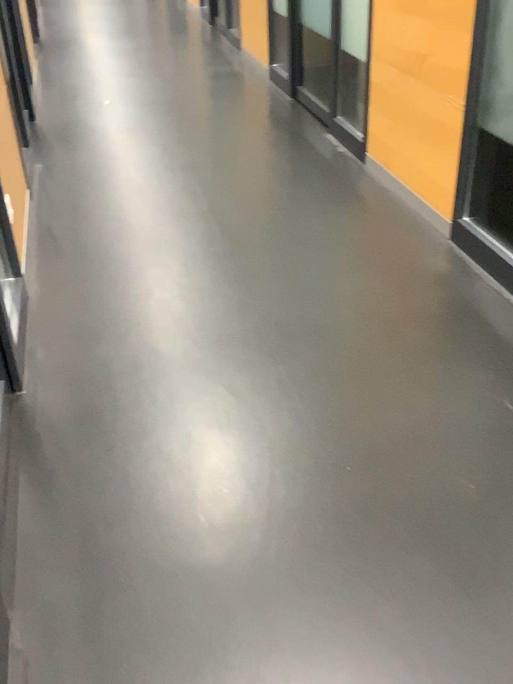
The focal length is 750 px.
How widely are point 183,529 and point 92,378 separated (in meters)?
0.77

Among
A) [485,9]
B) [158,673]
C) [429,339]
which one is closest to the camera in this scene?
[158,673]

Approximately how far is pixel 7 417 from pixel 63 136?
9.70ft

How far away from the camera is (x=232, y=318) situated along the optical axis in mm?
2750

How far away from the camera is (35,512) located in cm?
194

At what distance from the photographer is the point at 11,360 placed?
240 cm

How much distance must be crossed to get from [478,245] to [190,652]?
217 centimetres

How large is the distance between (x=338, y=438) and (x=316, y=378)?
0.30 m

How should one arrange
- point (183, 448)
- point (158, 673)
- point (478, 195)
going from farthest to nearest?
point (478, 195), point (183, 448), point (158, 673)

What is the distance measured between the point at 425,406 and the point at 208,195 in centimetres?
198

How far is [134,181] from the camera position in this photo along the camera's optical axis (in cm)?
403

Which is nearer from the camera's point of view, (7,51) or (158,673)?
(158,673)

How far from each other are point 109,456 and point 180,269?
118 centimetres

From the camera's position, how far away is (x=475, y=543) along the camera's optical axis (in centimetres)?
178

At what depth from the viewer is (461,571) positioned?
172 centimetres

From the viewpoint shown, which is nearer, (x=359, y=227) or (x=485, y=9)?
(x=485, y=9)

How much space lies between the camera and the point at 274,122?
192 inches

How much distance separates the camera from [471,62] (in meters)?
2.94

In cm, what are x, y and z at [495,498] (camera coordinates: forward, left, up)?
(191, -61, -40)

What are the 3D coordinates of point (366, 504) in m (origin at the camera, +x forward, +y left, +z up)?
(1.91, -0.28, -0.42)

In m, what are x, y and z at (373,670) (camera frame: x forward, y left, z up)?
(1.52, -0.24, -0.66)

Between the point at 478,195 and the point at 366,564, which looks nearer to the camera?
the point at 366,564

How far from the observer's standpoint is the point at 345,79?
4.38m
